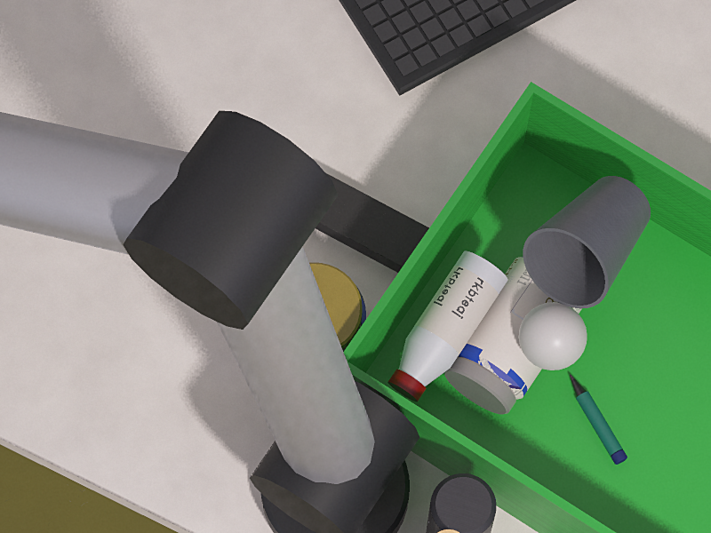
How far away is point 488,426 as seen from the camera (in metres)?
2.165

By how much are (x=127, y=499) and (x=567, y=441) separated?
1.246ft

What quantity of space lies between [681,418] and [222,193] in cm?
72.3

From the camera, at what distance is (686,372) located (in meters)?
2.181

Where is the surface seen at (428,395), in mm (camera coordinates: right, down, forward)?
(63, 112, 2173)

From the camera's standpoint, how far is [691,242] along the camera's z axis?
7.268ft

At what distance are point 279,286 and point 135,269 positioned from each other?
1.930ft

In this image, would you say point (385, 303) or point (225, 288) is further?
point (385, 303)

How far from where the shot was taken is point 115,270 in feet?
7.255

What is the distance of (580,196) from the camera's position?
2093 millimetres

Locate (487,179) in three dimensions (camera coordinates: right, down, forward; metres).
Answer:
(0.114, -0.075, 2.181)

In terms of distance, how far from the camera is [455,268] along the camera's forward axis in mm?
2120

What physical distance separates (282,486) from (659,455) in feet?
1.202

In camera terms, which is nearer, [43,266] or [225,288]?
[225,288]

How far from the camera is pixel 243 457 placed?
2.158 metres

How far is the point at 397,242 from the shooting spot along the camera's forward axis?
7.206ft
